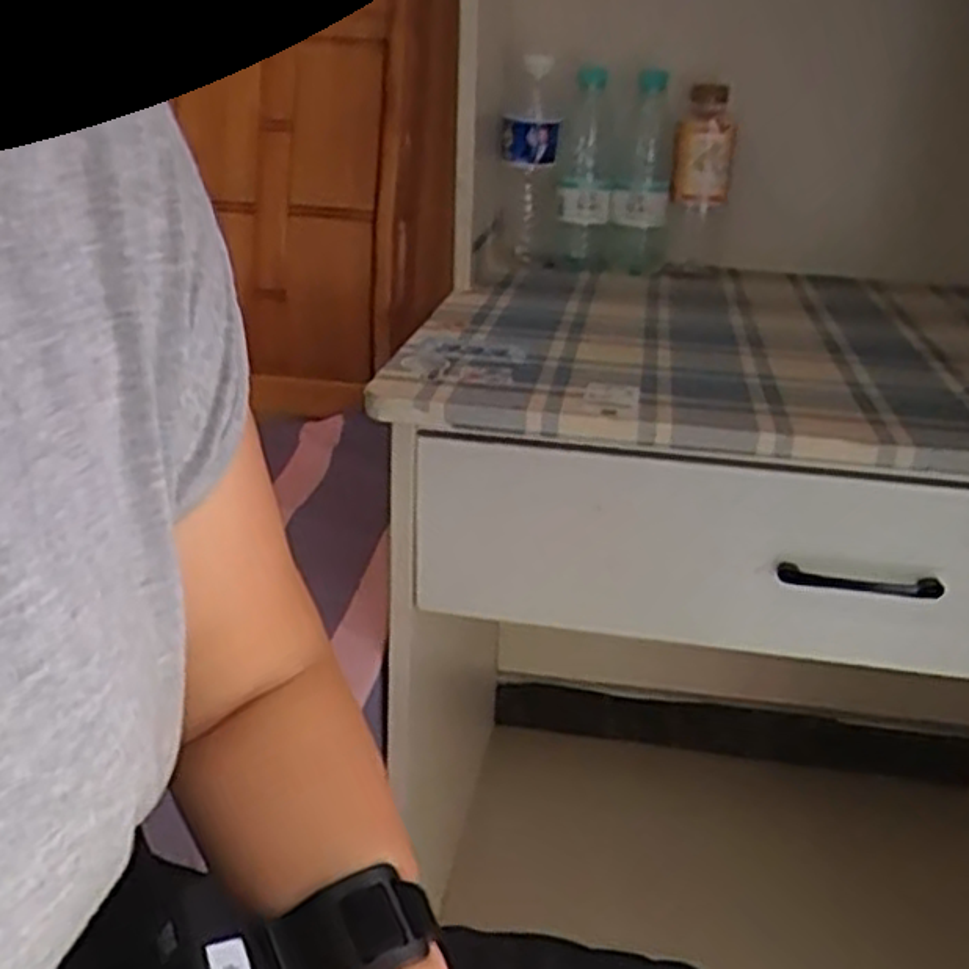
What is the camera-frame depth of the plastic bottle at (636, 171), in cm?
104.7
